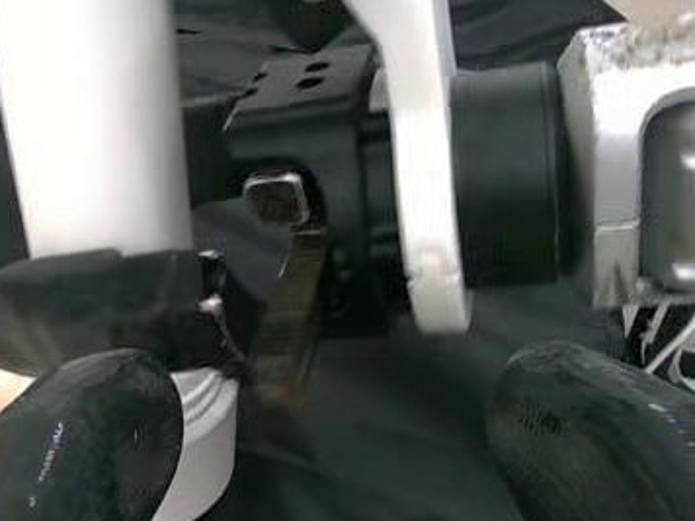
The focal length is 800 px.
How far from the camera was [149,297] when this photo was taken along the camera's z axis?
0.14m

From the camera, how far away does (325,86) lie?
6.68 inches

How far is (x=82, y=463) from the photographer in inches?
2.66

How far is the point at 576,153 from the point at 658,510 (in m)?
0.10

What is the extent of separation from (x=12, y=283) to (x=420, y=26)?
0.09 m

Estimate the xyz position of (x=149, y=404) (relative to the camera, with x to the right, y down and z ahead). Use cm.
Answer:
(-2.3, 1.7, 8.9)

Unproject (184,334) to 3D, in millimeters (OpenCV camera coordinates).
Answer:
(-30, 14, 140)

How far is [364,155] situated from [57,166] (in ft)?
0.21

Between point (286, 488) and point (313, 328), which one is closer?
point (313, 328)

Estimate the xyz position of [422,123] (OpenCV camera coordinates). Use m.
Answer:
(0.013, -0.025, 0.151)

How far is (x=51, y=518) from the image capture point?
60 millimetres

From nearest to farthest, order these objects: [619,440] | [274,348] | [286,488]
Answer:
[619,440]
[274,348]
[286,488]

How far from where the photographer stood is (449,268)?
0.513ft

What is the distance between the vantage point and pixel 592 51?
15.2cm

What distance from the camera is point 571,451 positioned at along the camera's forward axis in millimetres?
80

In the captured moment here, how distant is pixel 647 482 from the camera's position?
0.07 m

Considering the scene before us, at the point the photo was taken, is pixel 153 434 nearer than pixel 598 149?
Yes

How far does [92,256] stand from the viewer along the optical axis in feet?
0.49

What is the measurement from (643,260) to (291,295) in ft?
0.22

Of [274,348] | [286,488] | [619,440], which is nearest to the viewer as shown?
[619,440]

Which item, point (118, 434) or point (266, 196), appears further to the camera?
point (266, 196)

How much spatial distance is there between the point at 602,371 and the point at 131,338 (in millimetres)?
85

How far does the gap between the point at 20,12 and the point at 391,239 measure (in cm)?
8.4
